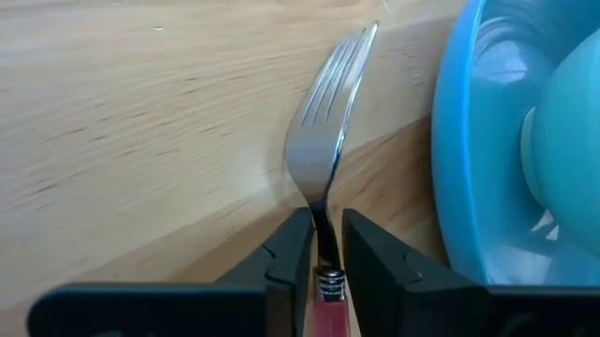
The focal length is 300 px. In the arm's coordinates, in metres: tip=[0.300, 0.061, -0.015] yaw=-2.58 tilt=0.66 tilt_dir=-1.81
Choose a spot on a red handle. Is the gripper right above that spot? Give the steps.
Red handle: at (328, 277)
Spot straight below the gripper: (330, 224)
Gap right in the picture ≈ -0.005 m
Gap up in the picture ≈ -0.017 m
Picture right, in the arm's axes = (cos(yaw), sin(yaw)) = (cos(-2.58), sin(-2.58)) = (-0.846, -0.533)
Picture up, in the arm's axes = (-sin(yaw), cos(yaw)) = (0.533, -0.846)
Move = gap right × picture right + gap up × picture up = -0.005 × (-0.846, -0.533) + (-0.017) × (0.533, -0.846) = (-0.005, 0.017) m
Target = tip + move = (0.300, 0.061) + (-0.005, 0.017) = (0.295, 0.078) m
Distance to move = √((-0.005)² + 0.017²) = 0.018 m
Lined up (within 0.02 m)? 0.018 < 0.02, so yes
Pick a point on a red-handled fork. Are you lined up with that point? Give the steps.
Red-handled fork: at (328, 140)
Spot straight below the gripper: (330, 224)
Gap right in the picture ≈ -0.002 m
Gap up in the picture ≈ 0.030 m
Picture right, in the arm's axes = (cos(yaw), sin(yaw)) = (cos(-2.58), sin(-2.58)) = (-0.846, -0.533)
Picture up, in the arm's axes = (-sin(yaw), cos(yaw)) = (0.533, -0.846)
Move = gap right × picture right + gap up × picture up = -0.002 × (-0.846, -0.533) + 0.030 × (0.533, -0.846) = (0.018, -0.024) m
Target = tip + move = (0.300, 0.061) + (0.018, -0.024) = (0.318, 0.037) m
Distance to move = √(0.018² + (-0.024)²) = 0.030 m
Lined up (within 0.02 m)? 0.030 ≥ 0.02, so no
